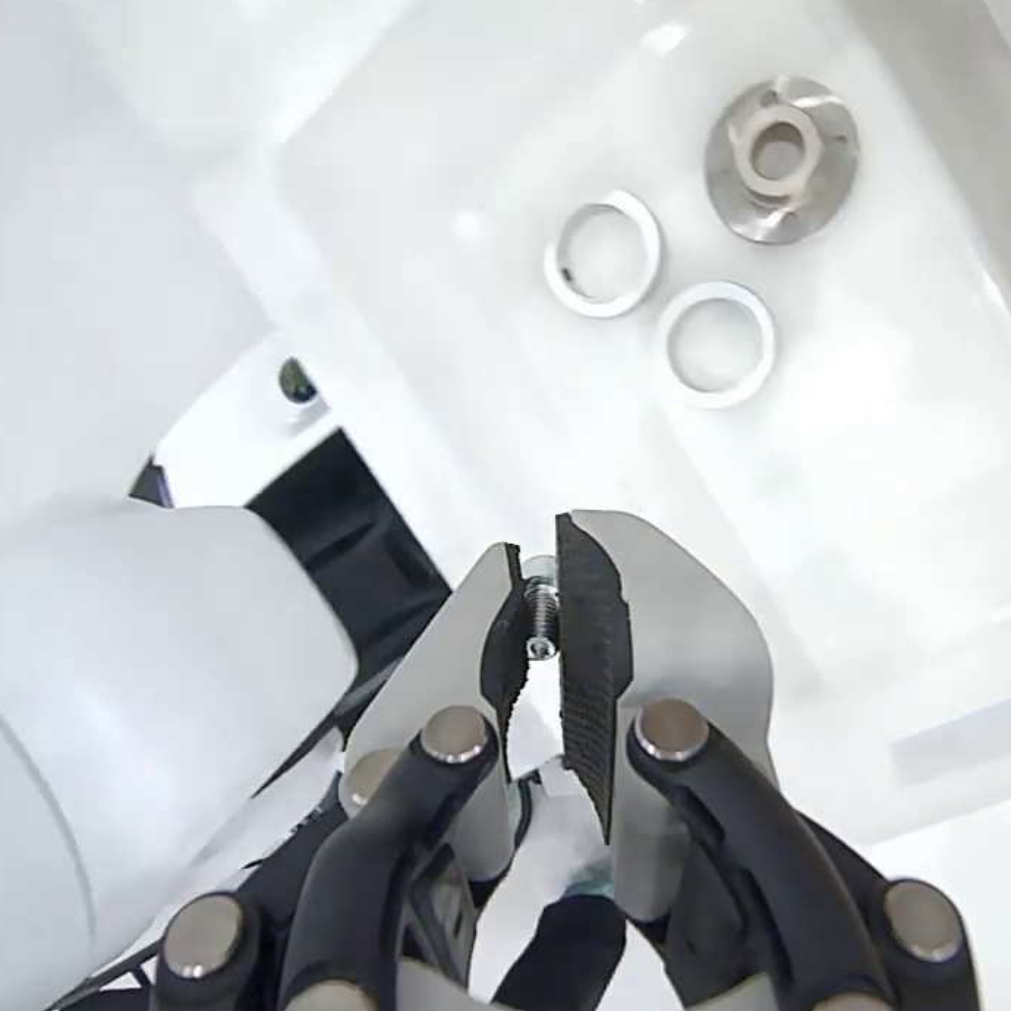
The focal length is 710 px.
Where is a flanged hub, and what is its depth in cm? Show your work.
Pixel: (780, 158)
Edge pixels: (716, 120), (844, 201)
Span in pixels = sqrt((844 - 716)^2 + (201 - 120)^2) = 151 px
Physical span: about 5.6 cm
Distance = focal length * physical span / span in pixels = 710 * 5.6 / 151 = 26.3 cm
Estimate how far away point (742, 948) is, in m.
0.073
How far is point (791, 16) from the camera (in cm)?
24.6
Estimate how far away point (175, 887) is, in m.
0.353
